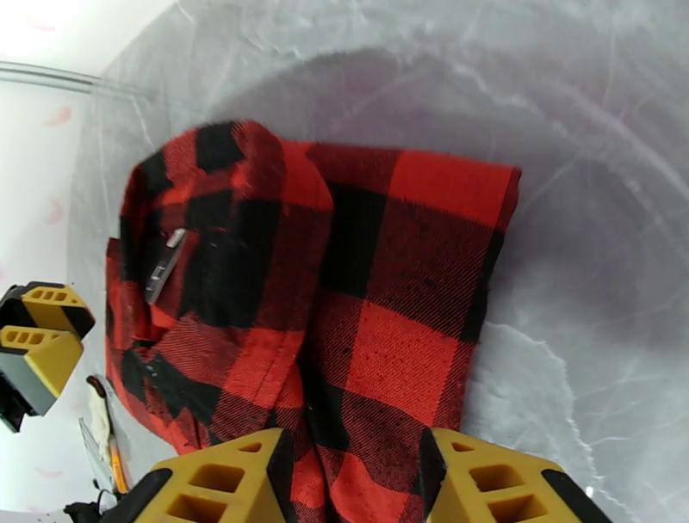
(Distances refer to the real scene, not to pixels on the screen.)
**distance from the spot at (x=210, y=132) to the spot at (x=492, y=236)? A rough figure will do.**
112 mm

**I'm trying to tell which is farther from the camera, the spot at (x=306, y=36) or the spot at (x=210, y=132).**
the spot at (x=306, y=36)

**Which is further off, the spot at (x=257, y=43) or the spot at (x=492, y=236)?**
the spot at (x=257, y=43)

**Where along the depth axis is the spot at (x=419, y=283), counting from the camera? A rough figure will do.**
124 mm

**Distance, the spot at (x=255, y=394) to the spot at (x=306, y=36)? A rough figure will do.**
198 mm

**the depth at the spot at (x=504, y=253)? A rough figure will do.**
135 mm

**Find the distance between the spot at (x=255, y=394) and the camera. A rough figure will do.**
124 mm

